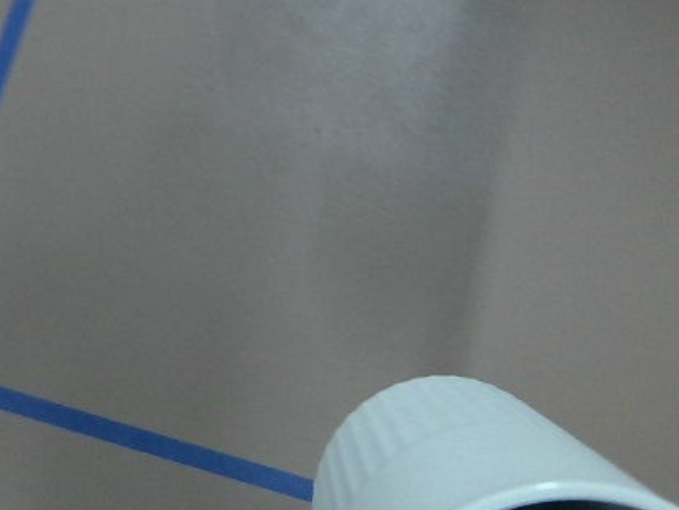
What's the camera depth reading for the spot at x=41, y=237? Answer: 13.6 inches
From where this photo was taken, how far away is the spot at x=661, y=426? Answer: 14.7 inches
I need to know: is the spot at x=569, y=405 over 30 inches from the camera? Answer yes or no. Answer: no
